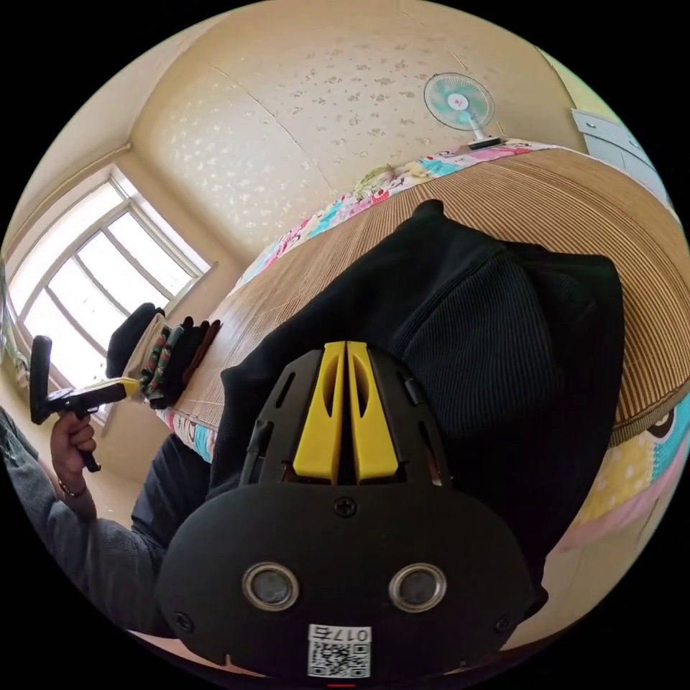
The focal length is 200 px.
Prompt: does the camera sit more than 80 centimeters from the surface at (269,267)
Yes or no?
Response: Yes

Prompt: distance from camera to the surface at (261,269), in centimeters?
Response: 120.0

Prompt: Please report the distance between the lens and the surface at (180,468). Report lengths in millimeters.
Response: 405

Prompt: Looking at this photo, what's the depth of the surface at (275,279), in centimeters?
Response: 73.8

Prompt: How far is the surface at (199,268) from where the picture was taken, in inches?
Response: 73.6

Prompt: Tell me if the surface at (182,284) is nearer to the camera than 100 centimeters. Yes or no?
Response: No

